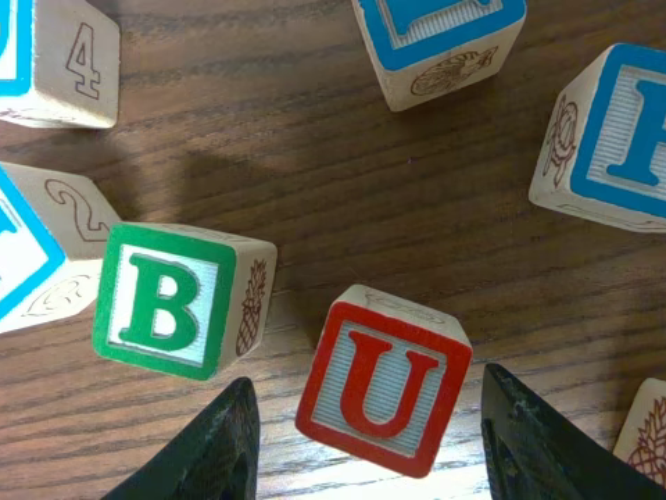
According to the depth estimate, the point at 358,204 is 122 mm from the camera.
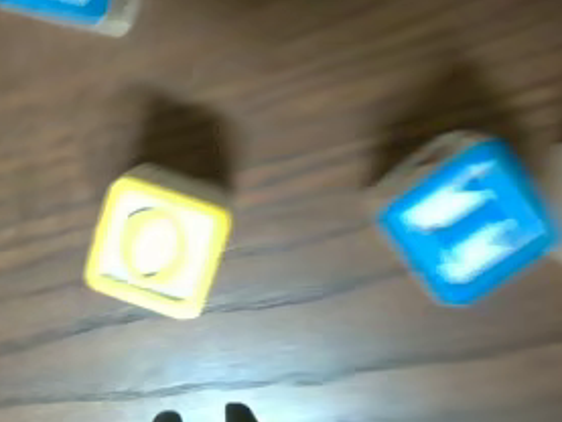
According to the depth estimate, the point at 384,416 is 202 mm from the camera.
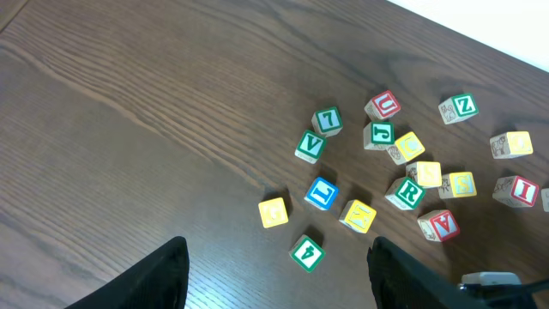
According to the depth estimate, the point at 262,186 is 367 mm from the camera.
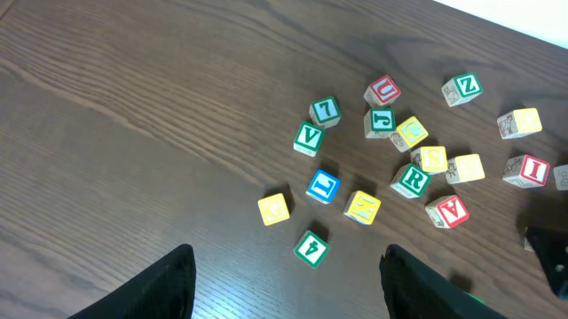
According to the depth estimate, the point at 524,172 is 338 mm from the camera.
